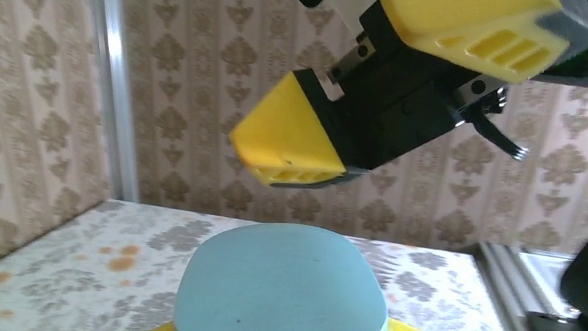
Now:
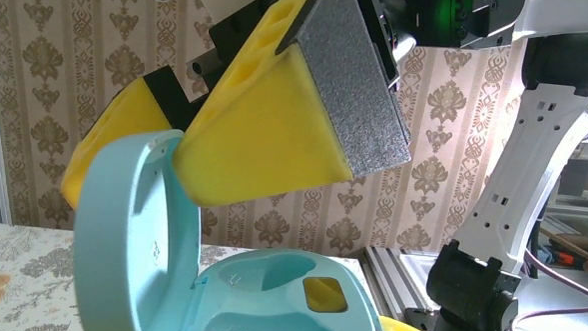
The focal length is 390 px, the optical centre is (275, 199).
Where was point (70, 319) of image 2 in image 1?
hidden
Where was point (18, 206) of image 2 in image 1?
[143, 187]
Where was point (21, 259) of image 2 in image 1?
[147, 233]
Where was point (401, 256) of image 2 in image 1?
[522, 255]
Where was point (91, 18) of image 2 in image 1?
[210, 12]
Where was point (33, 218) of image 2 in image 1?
[155, 198]
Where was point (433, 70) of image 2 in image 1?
hidden
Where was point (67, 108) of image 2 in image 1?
[187, 98]
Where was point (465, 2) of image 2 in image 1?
out of view
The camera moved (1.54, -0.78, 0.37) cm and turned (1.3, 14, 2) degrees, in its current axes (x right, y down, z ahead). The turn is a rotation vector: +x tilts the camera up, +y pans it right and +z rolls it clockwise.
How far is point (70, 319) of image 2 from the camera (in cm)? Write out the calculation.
Same point in image 1: hidden, so can't triangulate
Depth by eye ~ 48.2 cm
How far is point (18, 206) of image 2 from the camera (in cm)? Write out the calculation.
Same point in image 1: (143, 187)
Lens distortion: small
Without the rotation = (143, 187) rotated by (-1.3, -14, -2) degrees = (24, 202)
Parallax in x = 24 - 18 = 6 px, too small to triangulate
Depth by eye ~ 75.5 cm
